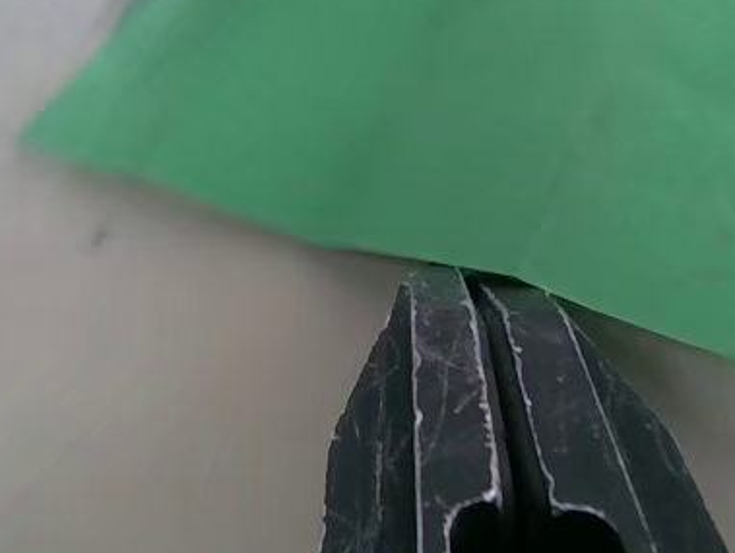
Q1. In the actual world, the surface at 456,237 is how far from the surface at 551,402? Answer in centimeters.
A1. Estimated: 3.9cm.

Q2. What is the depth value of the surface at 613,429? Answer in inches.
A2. 2.5in, roughly.

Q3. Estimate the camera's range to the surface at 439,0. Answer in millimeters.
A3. Around 124mm.

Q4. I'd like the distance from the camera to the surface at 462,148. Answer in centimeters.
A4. I'd say 10.8cm.

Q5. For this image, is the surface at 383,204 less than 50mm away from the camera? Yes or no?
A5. No.

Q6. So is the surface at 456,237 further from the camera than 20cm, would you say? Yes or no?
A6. No.

